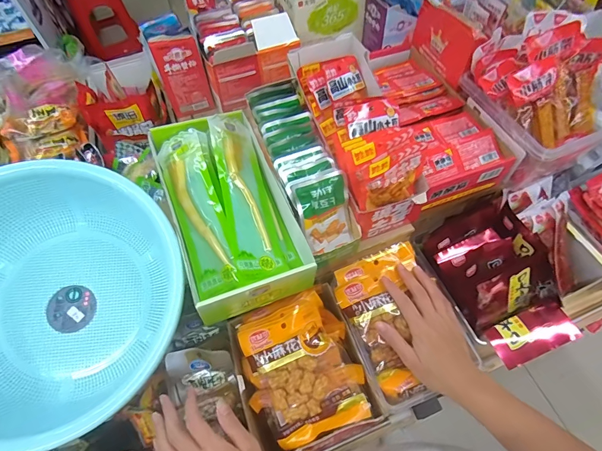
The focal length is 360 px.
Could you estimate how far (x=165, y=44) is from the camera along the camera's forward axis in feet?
1.797

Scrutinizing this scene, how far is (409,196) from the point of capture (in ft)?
1.548

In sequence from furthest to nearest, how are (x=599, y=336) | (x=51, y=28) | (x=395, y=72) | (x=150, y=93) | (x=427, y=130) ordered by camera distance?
(x=51, y=28) > (x=599, y=336) > (x=150, y=93) > (x=395, y=72) > (x=427, y=130)

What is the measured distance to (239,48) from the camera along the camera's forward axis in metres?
0.545

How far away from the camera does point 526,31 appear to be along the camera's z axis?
1.725 feet

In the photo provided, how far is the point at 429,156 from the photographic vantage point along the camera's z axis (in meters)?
0.513

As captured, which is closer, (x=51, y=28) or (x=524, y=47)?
(x=524, y=47)

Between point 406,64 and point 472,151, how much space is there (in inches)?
8.97

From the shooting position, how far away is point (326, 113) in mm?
517

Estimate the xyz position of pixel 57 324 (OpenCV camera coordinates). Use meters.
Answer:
(-0.328, 0.134, 0.487)

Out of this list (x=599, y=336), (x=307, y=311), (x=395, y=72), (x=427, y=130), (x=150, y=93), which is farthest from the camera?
(x=599, y=336)

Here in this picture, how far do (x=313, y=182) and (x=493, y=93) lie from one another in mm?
287

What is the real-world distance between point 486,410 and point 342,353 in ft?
0.608

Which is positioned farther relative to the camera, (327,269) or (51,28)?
(51,28)

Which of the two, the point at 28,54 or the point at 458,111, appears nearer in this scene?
the point at 458,111

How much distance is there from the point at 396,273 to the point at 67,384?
18.20 inches

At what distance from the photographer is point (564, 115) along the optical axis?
0.495 metres

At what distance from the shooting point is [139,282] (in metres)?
0.519

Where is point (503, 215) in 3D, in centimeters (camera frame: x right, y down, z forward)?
(31.4, -1.6, 55.8)

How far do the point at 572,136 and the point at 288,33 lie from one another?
0.444 m

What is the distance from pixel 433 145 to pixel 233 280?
0.338 meters

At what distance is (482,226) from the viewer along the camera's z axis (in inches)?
22.48

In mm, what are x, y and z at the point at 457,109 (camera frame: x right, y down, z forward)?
(250, -186, 577)
